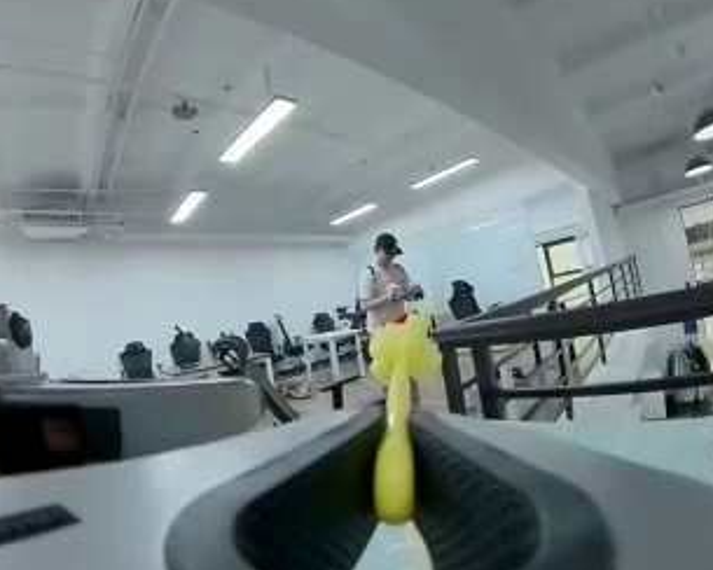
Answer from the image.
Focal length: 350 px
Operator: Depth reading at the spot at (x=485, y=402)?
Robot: 3.6 ft
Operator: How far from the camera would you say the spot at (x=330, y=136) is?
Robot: 13.8 ft
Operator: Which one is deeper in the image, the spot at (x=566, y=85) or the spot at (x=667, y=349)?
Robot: the spot at (x=667, y=349)
